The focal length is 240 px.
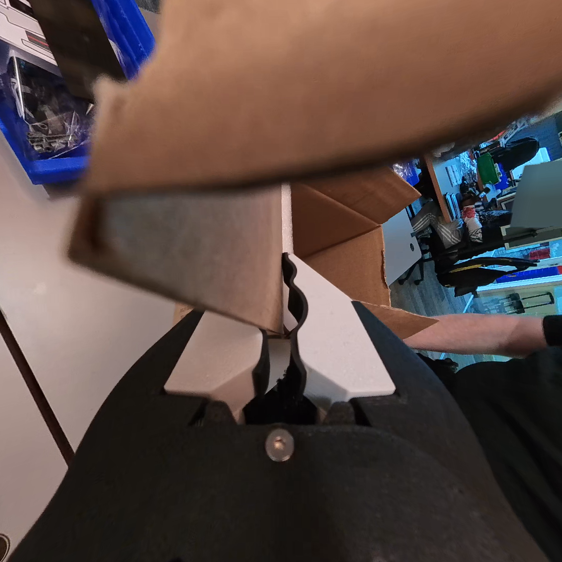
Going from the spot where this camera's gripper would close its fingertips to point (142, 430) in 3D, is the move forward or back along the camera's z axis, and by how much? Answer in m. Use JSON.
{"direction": "back", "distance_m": 0.097}

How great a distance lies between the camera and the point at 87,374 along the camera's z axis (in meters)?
0.30

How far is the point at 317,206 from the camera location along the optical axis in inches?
8.85

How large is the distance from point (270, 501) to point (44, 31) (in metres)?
0.49

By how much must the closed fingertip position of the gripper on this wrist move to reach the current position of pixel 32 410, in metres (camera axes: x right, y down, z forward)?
(-0.281, 0.161, 0.115)

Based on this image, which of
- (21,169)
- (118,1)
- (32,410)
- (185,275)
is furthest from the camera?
(118,1)

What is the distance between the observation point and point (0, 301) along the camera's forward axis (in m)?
0.27

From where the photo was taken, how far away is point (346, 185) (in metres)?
0.20

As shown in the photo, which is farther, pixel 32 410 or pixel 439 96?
pixel 32 410

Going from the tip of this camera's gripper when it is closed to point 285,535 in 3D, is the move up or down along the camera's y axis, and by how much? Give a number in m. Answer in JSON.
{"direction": "down", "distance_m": 0.057}

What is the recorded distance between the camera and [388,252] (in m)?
0.87

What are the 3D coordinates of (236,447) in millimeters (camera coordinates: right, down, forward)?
(-9, 34, 49)

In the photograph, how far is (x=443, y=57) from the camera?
30mm

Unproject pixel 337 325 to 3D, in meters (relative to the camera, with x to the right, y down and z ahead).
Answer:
(0.020, 0.016, 0.084)

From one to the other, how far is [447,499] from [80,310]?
394 mm

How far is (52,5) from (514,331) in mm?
848

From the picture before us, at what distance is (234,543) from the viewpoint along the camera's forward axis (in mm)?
38

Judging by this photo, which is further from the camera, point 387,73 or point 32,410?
point 32,410

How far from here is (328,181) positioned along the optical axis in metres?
0.19

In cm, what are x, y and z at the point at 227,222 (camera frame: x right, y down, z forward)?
(-1.4, -1.6, 6.3)

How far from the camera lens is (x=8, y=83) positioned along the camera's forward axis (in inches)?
10.40

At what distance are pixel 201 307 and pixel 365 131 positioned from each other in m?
0.05

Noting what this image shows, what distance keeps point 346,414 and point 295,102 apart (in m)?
0.07

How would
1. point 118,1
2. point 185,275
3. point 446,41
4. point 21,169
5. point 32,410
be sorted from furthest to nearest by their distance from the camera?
1. point 118,1
2. point 21,169
3. point 32,410
4. point 185,275
5. point 446,41

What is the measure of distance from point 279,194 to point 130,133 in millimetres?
83

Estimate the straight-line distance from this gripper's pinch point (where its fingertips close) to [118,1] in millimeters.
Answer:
479
